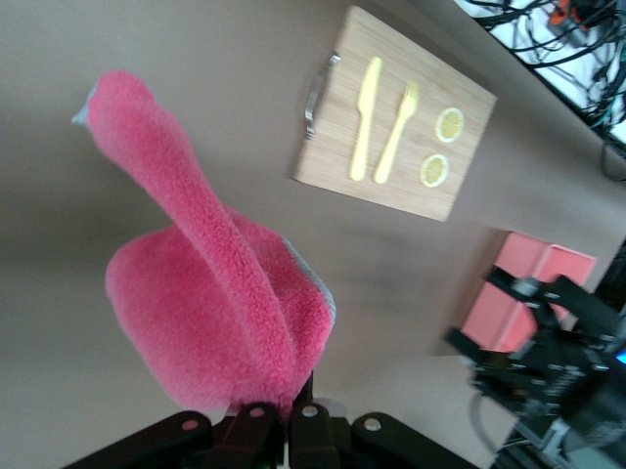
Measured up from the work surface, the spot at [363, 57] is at 27 millimeters.
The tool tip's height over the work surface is 364 millimeters.
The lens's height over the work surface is 484 millimeters.
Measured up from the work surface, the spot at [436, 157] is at 18 millimeters.
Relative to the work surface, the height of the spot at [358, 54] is 26 millimeters.
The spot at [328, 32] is 18 millimeters above the work surface.
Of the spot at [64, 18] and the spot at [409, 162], the spot at [64, 18] is lower.
